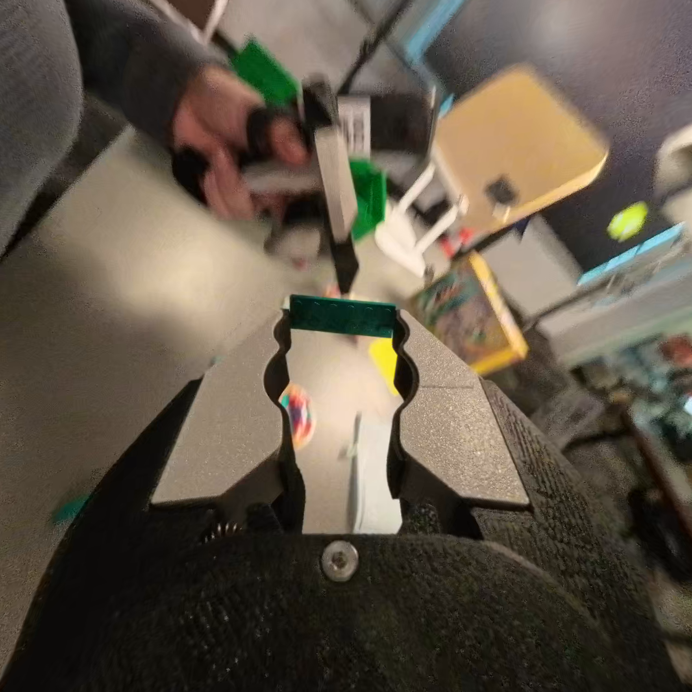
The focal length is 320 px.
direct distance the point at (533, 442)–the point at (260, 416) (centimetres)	6.6
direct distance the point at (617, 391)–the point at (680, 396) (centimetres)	94.3
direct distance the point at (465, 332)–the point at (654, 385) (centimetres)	626.7
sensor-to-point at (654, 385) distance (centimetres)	486.5
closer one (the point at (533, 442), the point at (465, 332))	point at (533, 442)
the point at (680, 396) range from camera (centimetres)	485.5
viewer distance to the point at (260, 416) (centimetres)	8.1
